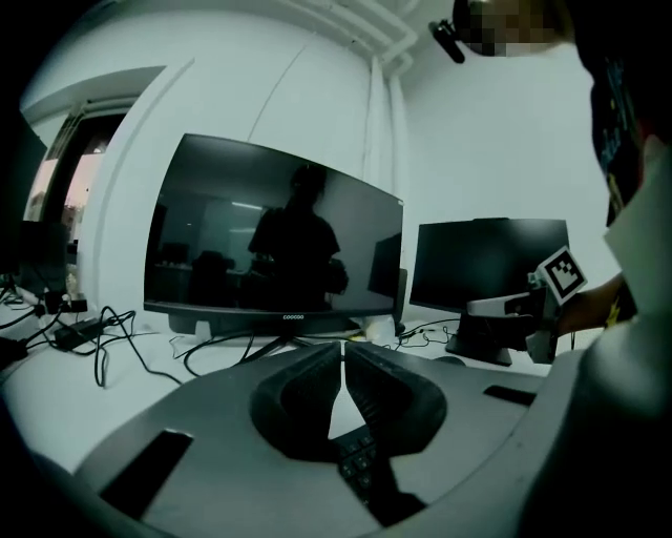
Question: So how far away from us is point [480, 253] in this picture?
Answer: 41.9 centimeters

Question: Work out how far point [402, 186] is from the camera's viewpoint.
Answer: 74.6 centimeters

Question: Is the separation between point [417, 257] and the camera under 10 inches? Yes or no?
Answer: no

